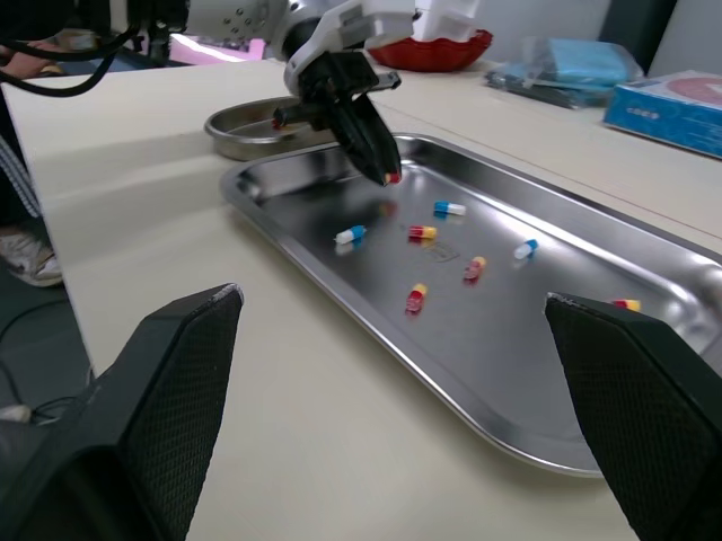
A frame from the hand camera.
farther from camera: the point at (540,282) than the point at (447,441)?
Yes.
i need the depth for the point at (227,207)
33.0 centimetres.
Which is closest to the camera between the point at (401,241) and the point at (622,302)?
The point at (622,302).
